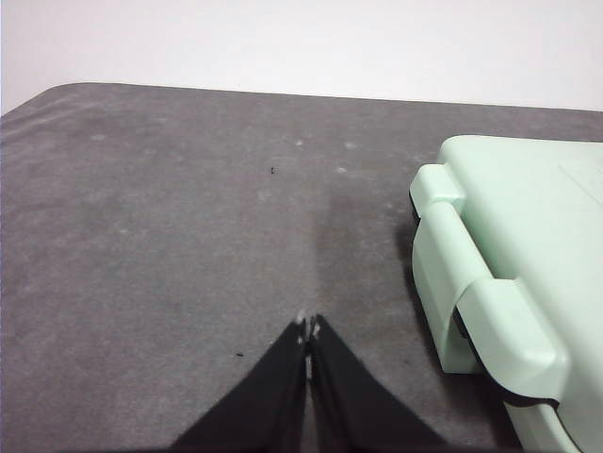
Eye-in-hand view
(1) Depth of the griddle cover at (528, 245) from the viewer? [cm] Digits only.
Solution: 21.2
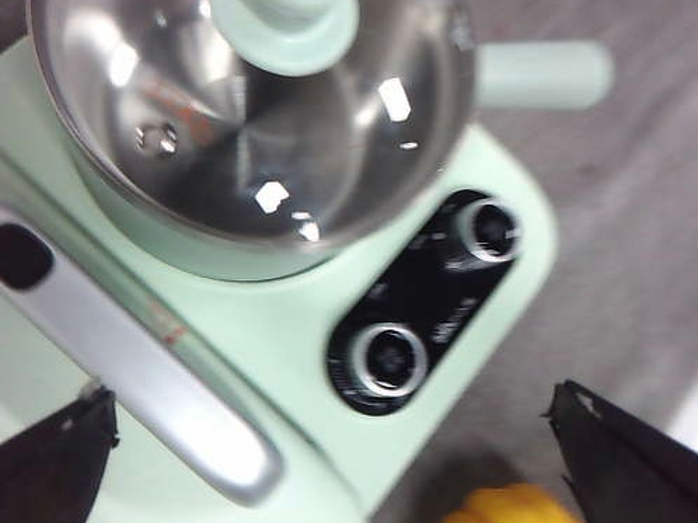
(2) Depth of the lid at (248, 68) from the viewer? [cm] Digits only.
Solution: 21.0
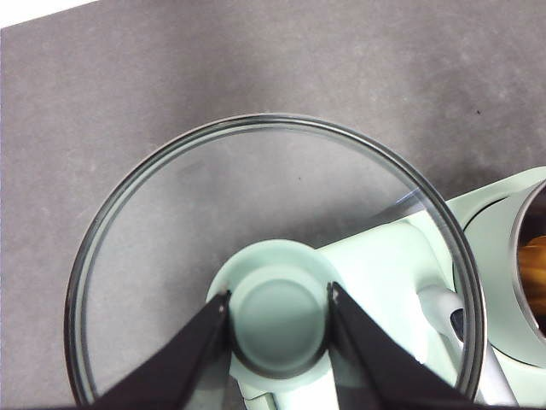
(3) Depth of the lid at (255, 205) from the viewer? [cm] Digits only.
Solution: 41.8
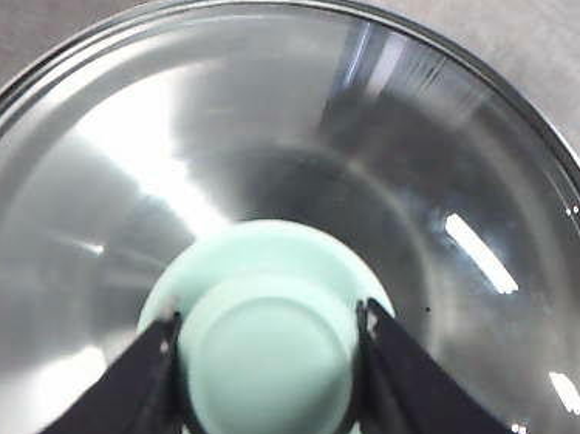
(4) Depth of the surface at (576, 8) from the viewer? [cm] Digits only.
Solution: 31.9
